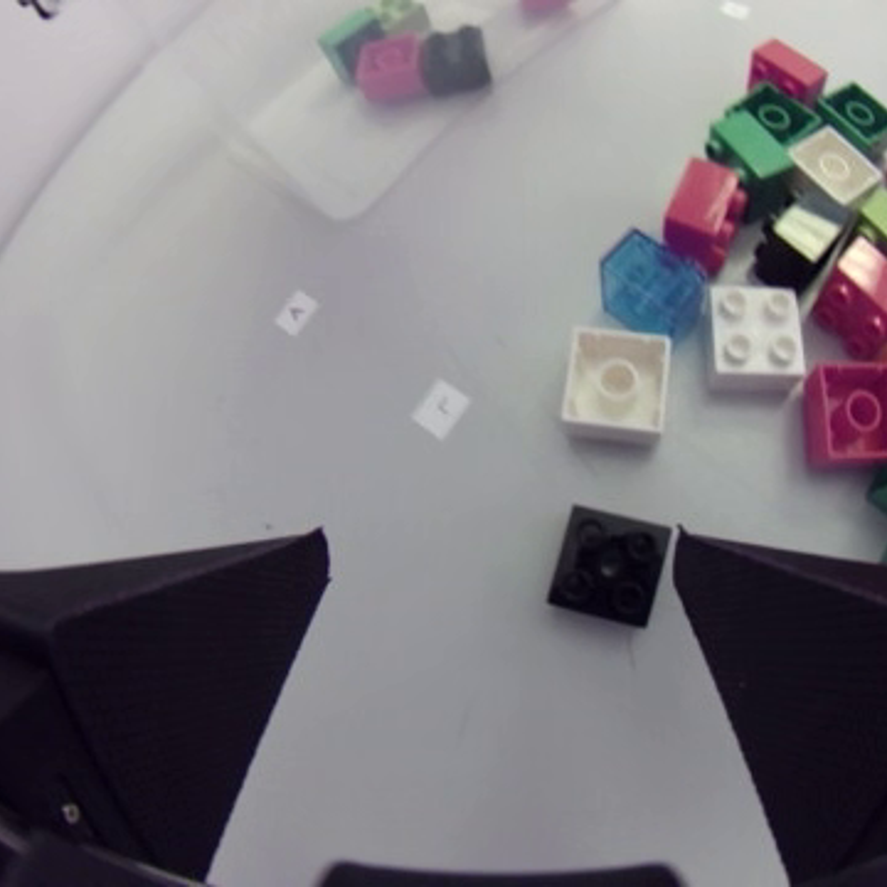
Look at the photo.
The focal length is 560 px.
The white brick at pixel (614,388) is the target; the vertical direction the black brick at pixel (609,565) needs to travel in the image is up.
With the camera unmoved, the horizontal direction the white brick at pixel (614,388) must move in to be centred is left.
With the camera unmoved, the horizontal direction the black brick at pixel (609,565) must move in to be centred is left.
